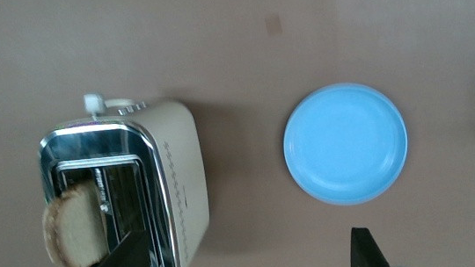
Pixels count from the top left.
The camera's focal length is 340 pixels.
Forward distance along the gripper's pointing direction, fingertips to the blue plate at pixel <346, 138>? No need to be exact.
about 40 centimeters

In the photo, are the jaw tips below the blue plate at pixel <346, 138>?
yes

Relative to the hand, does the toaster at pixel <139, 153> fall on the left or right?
left

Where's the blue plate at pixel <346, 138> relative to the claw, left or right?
right

